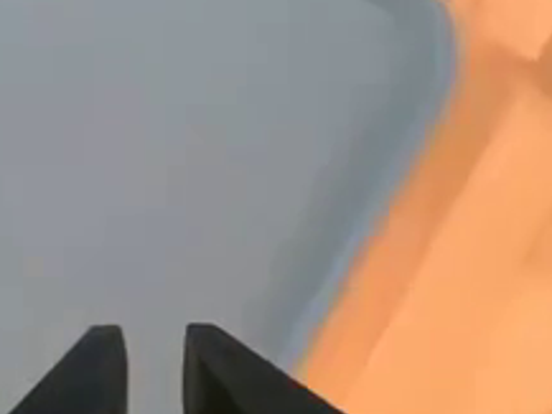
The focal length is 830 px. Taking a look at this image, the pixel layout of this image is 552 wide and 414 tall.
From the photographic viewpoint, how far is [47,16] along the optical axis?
1.544ft

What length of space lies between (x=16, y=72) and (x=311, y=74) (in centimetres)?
17.1

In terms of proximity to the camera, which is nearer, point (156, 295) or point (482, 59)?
point (156, 295)

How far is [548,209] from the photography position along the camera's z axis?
0.513 meters

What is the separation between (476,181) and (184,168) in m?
0.166

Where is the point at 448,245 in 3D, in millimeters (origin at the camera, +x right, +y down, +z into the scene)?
(91, 22, 494)

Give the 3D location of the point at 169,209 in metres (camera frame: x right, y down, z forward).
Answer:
(-0.060, 0.001, 0.459)

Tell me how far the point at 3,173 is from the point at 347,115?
0.654 ft

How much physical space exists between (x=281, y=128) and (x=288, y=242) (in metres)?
0.067

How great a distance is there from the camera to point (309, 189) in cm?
48.1

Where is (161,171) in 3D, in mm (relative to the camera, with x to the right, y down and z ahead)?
(-65, -20, 464)

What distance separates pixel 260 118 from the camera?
48.5cm

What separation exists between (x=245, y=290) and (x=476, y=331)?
0.128m

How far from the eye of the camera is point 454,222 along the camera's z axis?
49.8 centimetres

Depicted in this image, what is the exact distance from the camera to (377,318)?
18.66 inches

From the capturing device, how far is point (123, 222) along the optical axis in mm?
452

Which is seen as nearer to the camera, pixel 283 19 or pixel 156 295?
pixel 156 295

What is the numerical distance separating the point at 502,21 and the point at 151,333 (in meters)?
0.283

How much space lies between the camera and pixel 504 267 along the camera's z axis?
1.634 feet

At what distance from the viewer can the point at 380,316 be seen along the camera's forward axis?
1.557 feet
